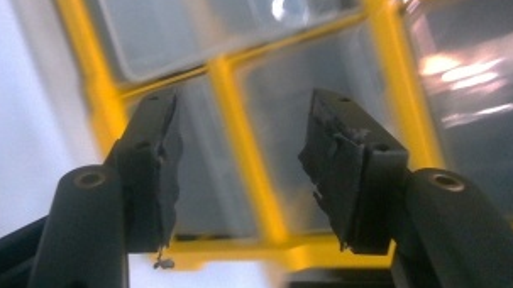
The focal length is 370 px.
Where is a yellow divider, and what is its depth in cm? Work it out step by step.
Location: (248, 151)
Edge pixels: (216, 60), (278, 243)
Size in pixels = √((278 − 216)² + (243 − 60)²) = 193 px
Actual size ≈ 12.2 cm
Distance = focal length × actual size ÷ size in pixels = 370 × 12.2 ÷ 193 = 23.4 cm
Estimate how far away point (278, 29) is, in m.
0.207
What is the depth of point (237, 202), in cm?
23.9
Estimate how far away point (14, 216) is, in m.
0.219
